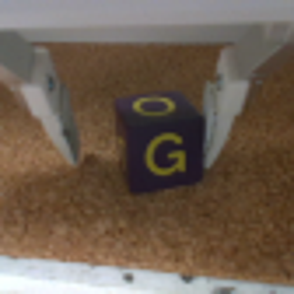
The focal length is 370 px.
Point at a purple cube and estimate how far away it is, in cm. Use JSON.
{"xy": [159, 134], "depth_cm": 15.9}
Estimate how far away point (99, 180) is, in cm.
18.2
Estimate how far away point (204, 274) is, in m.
0.132
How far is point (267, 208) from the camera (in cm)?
16.0
